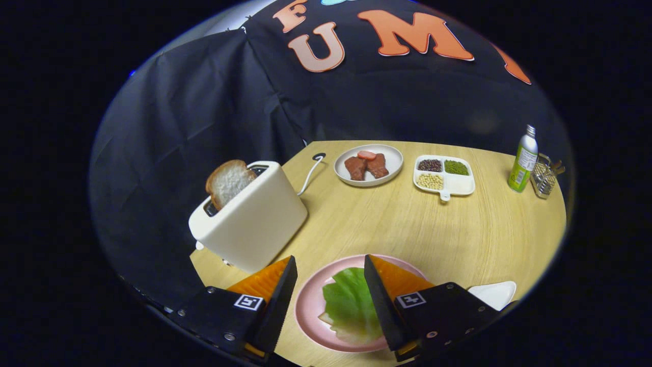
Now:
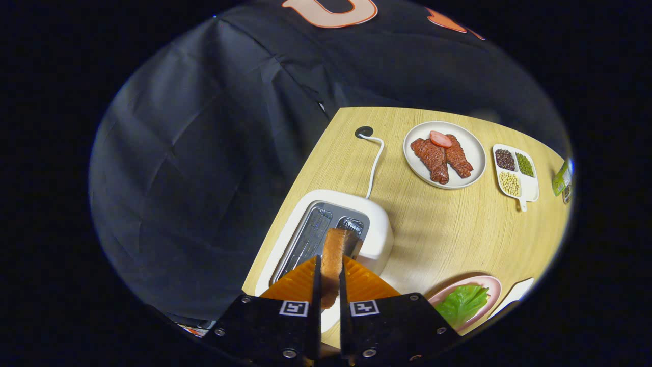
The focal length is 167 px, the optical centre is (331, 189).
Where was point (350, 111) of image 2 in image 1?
[316, 144]
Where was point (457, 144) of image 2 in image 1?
[381, 157]
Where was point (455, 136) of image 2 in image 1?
[383, 153]
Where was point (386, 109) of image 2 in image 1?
[342, 142]
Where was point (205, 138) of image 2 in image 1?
[210, 144]
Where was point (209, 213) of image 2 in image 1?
[192, 202]
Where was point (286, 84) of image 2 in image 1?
[280, 118]
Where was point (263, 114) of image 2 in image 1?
[257, 139]
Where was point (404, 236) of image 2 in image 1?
[314, 221]
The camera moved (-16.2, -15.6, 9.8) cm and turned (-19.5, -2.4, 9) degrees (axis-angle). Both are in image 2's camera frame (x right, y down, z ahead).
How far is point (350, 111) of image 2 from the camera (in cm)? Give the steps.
Match in image 1: (316, 144)
Lens distortion: too large to triangulate
Depth ≈ 55.2 cm
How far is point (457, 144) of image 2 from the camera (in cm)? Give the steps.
Match in image 1: (381, 157)
Lens distortion: too large to triangulate
Depth ≈ 30.1 cm
